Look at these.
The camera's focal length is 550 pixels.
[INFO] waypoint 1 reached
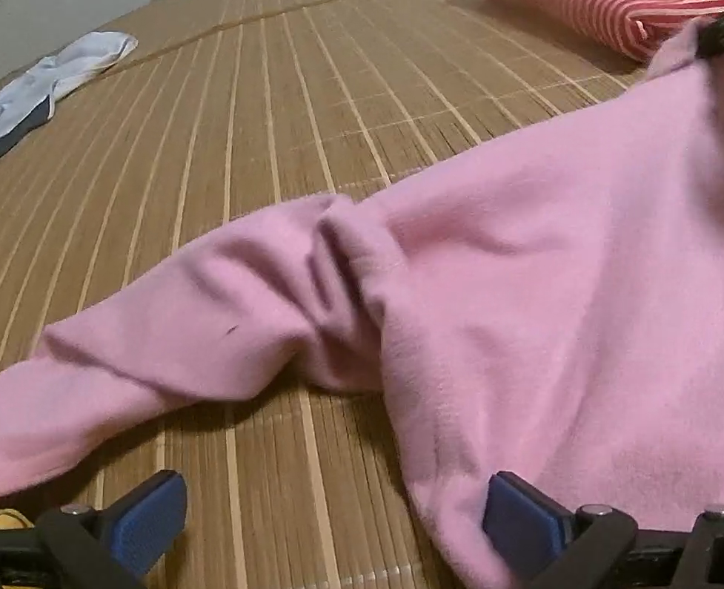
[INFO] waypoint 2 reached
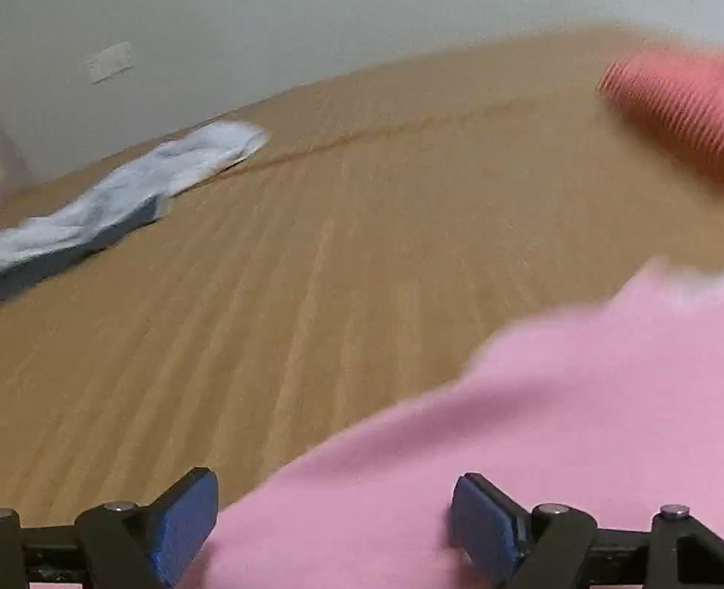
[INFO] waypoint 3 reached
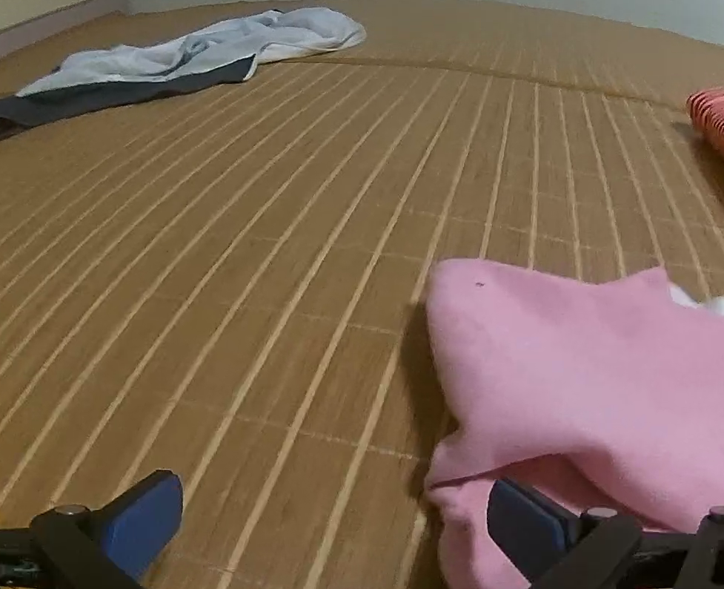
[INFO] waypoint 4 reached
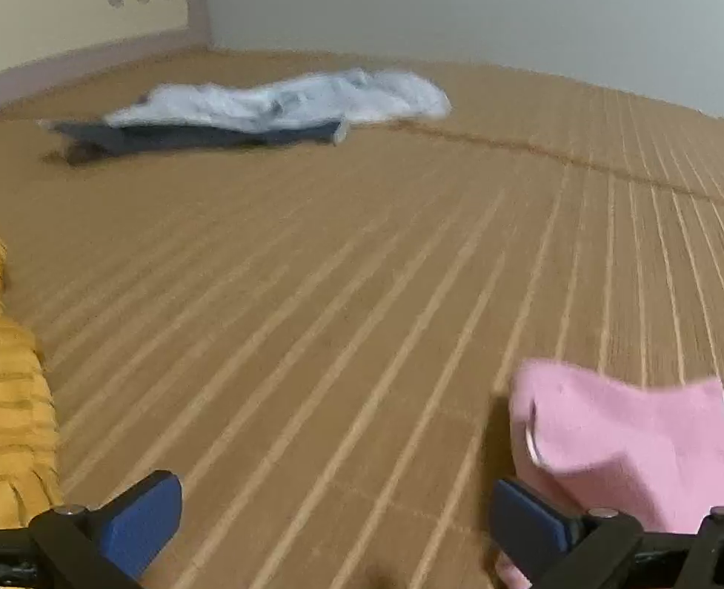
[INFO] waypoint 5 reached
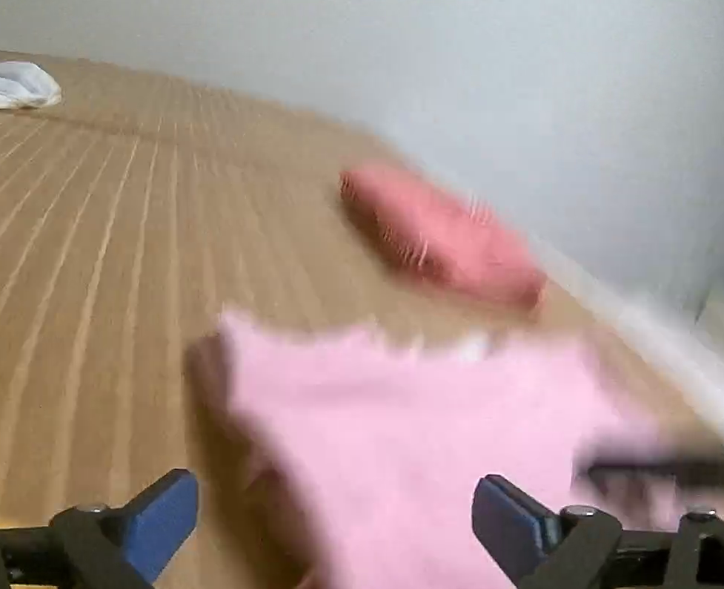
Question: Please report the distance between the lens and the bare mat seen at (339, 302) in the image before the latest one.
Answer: 36 centimeters

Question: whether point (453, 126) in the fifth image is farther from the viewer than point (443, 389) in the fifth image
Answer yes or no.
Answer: yes

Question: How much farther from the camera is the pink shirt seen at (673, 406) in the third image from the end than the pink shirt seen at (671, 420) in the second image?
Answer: 3 centimeters

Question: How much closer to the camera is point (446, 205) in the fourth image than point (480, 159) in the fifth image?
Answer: 144 centimeters

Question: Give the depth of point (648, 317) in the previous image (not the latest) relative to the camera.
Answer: 36 centimeters

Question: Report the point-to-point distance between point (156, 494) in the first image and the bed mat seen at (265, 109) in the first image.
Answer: 34 centimeters

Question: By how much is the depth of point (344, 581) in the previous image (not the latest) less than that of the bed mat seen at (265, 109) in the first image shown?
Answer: 21 centimeters

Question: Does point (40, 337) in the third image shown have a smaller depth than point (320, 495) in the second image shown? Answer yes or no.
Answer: no

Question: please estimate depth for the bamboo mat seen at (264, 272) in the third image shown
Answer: 29 centimeters

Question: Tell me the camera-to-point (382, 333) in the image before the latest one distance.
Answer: 33 centimeters

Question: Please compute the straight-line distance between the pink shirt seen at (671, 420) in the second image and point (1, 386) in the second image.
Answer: 41 centimeters

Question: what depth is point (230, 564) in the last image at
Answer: 20 centimeters

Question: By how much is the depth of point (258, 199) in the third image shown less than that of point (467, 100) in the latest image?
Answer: 147 centimeters

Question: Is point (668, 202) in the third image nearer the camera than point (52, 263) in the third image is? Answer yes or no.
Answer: no

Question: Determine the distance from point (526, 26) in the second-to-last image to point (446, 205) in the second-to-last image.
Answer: 122 centimeters

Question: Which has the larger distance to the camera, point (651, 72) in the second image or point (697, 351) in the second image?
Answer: point (651, 72) in the second image

